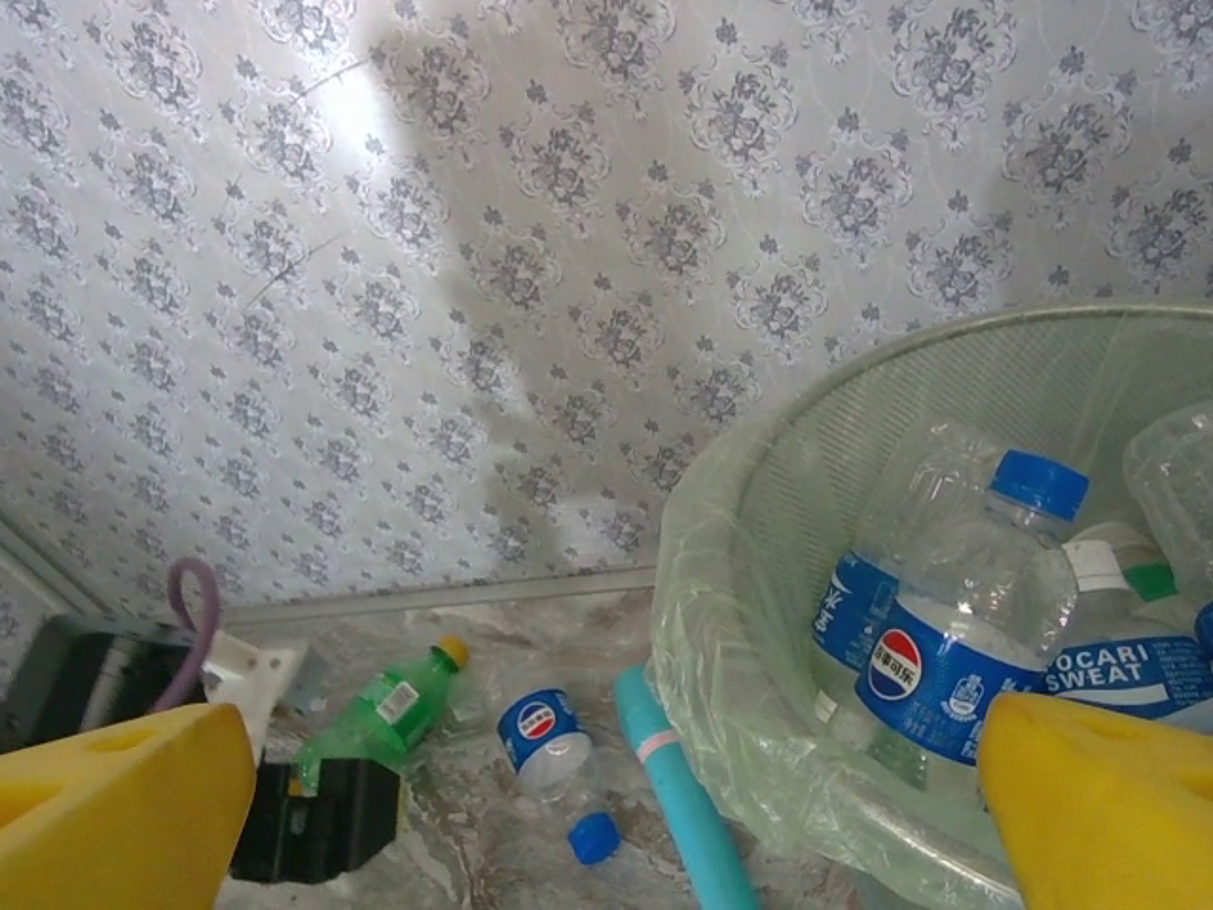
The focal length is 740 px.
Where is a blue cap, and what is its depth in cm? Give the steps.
Pixel: (1033, 482)
Edges: (1030, 507), (1049, 460)
Apparent size = √((1049 − 1030)² + (507 − 460)²) = 51 px
Real size ≈ 1.9 cm
Distance = focal length × real size / apparent size = 740 × 1.9 / 51 = 27.6 cm
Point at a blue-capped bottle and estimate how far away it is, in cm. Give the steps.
Pixel: (550, 749)
Edges: (518, 780), (592, 749)
Apparent size = √((592 − 518)² + (780 − 749)²) = 80 px
Real size ≈ 5.4 cm
Distance = focal length × real size / apparent size = 740 × 5.4 / 80 = 50.0 cm
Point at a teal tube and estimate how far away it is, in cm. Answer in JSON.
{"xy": [717, 876], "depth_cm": 42.9}
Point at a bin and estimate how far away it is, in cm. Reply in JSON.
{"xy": [1064, 380], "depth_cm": 34.0}
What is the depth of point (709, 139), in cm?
44.9
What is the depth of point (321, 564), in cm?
77.5
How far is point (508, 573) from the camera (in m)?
0.740
